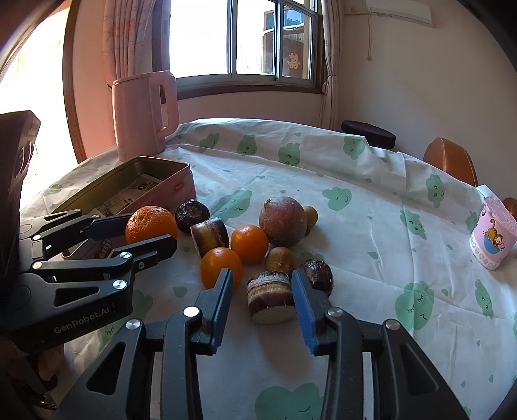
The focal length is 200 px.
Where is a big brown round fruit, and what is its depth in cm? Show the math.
Location: (283, 221)
Endpoints: (258, 222), (307, 222)
Size in the image = 307 − 258 = 49 px
Actual size ≈ 4.5 cm
Depth = focal length × actual size / size in the image = 200 × 4.5 / 49 = 18.4 cm
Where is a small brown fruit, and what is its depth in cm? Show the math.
Location: (280, 260)
Endpoints: (266, 256), (295, 263)
Size in the image = √((295 − 266)² + (263 − 256)²) = 30 px
Actual size ≈ 2.5 cm
Depth = focal length × actual size / size in the image = 200 × 2.5 / 30 = 16.7 cm
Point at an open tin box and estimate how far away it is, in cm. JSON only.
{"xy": [129, 184], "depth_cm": 30.0}
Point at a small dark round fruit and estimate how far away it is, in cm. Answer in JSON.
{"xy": [318, 274], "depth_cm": 13.6}
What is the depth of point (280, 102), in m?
1.571
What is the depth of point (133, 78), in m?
0.279
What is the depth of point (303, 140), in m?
0.346
